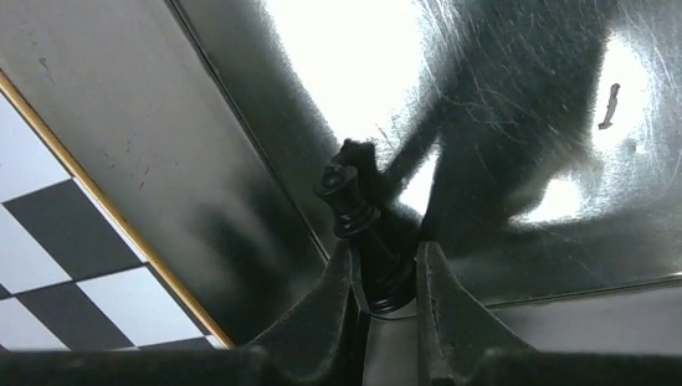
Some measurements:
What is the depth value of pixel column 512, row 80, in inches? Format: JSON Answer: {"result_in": 4.5}
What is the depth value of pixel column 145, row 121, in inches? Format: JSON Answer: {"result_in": 4.6}
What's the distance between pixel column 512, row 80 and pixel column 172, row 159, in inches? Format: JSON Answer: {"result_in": 3.0}
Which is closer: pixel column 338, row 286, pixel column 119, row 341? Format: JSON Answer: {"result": "pixel column 338, row 286"}
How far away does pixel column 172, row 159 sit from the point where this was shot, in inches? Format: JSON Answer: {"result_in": 4.7}
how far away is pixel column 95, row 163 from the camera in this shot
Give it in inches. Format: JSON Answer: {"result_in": 4.0}
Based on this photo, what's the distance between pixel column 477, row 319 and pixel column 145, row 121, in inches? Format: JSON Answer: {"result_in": 3.1}
